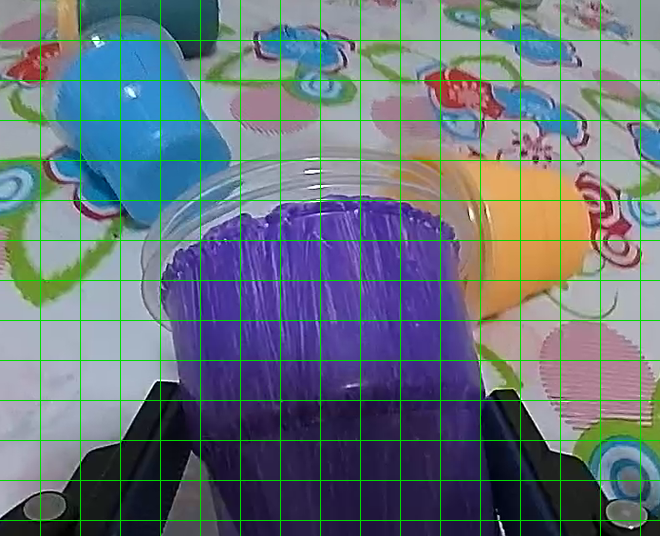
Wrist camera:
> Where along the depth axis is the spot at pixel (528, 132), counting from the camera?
0.359 meters.
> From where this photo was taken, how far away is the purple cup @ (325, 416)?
0.090 meters.
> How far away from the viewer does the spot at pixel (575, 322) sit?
0.247 meters.
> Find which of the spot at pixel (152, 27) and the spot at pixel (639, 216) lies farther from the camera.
The spot at pixel (639, 216).
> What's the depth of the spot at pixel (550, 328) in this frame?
0.243 meters.
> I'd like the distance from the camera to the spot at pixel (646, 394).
0.221 meters.
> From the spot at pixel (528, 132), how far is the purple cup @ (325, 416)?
0.319 meters.
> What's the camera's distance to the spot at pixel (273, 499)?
0.089 meters.
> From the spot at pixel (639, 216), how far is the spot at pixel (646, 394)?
0.129 meters.
